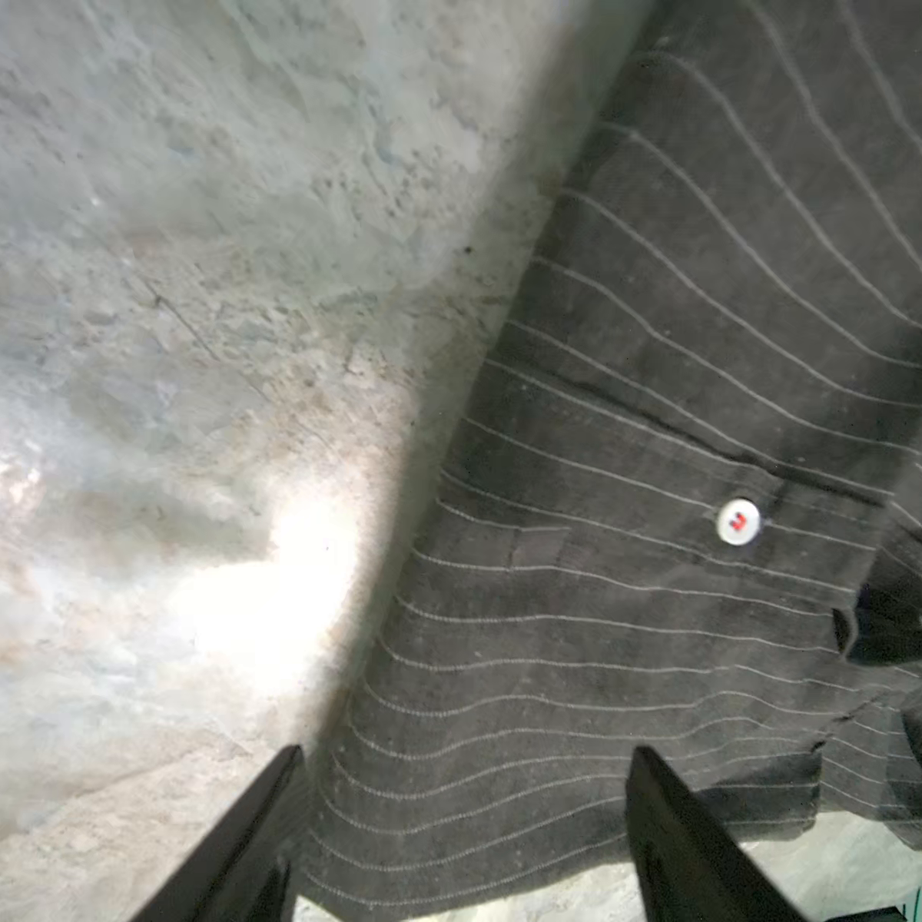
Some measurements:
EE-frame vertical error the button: 1.9 cm up
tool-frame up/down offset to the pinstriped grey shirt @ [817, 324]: 6.2 cm up
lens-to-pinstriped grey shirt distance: 12.3 cm
